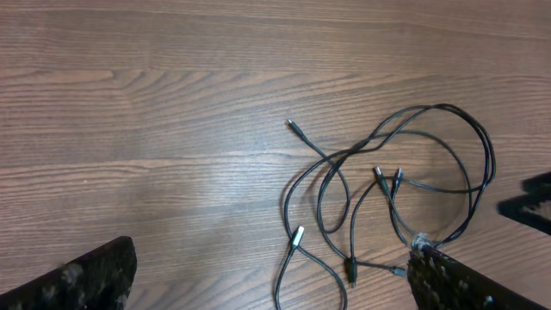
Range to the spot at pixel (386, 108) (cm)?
46.9 centimeters.

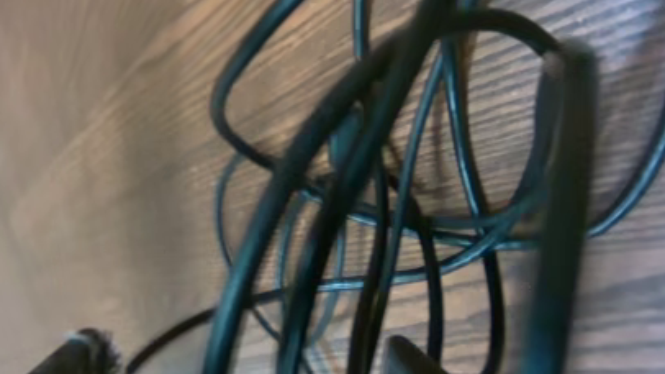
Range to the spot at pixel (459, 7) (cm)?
16.9 centimeters.

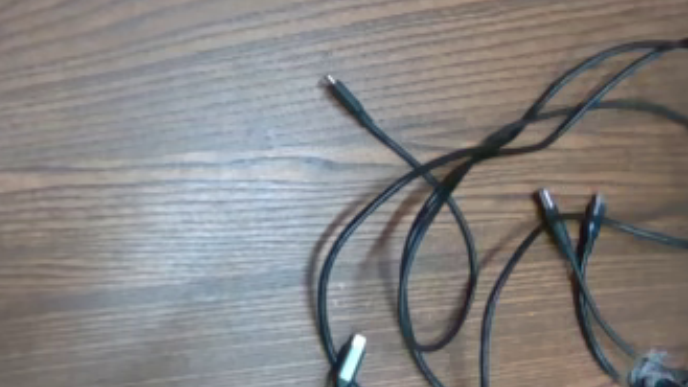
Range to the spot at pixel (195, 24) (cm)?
39.7 centimeters.

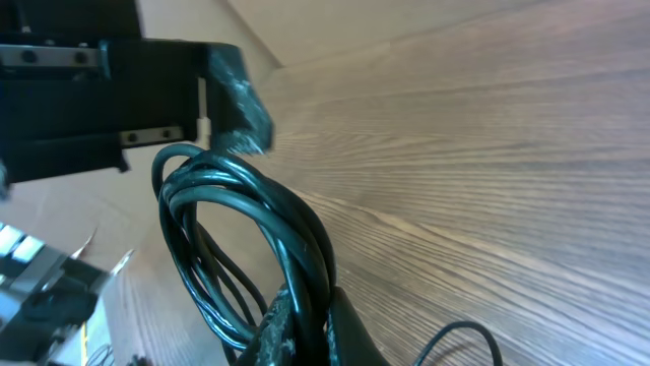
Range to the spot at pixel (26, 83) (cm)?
15.3 centimeters.

